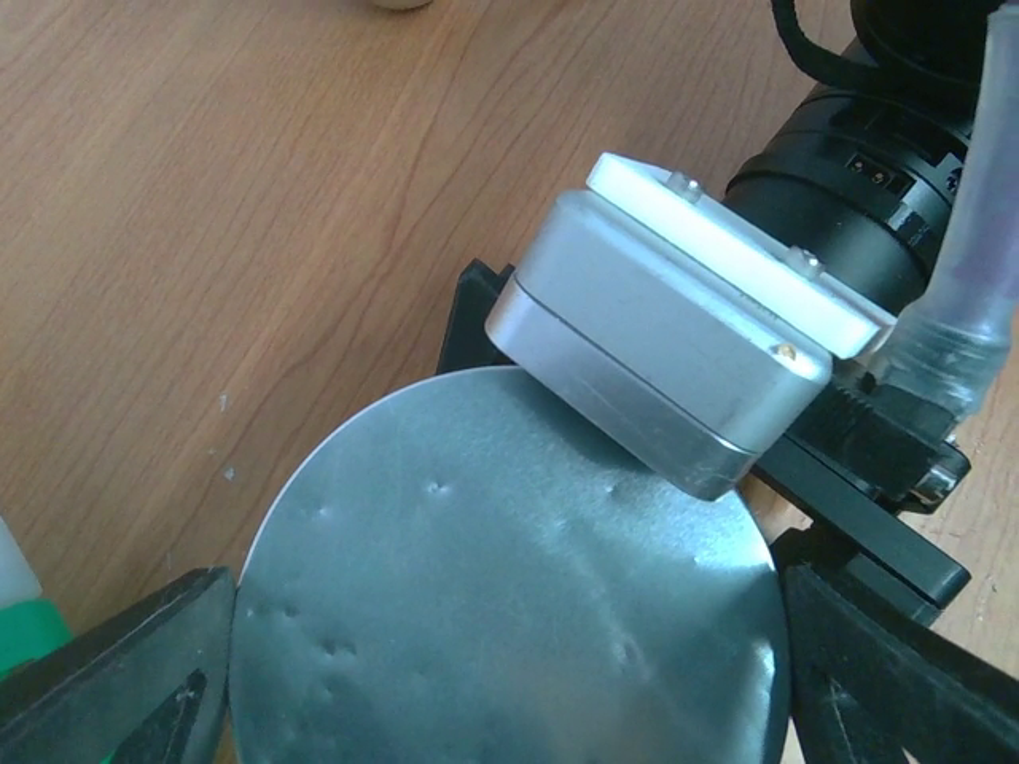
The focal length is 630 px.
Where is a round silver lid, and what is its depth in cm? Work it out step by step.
Position in the image: (475, 584)
Edge pixels: (247, 565), (771, 565)
Apparent span = 771 - 247 = 524 px
True span ~ 7.7 cm
Distance = focal length * true span / apparent span = 630 * 7.7 / 524 = 9.3 cm
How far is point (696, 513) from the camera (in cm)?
9.2
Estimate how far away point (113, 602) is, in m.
0.188
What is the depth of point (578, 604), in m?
0.089
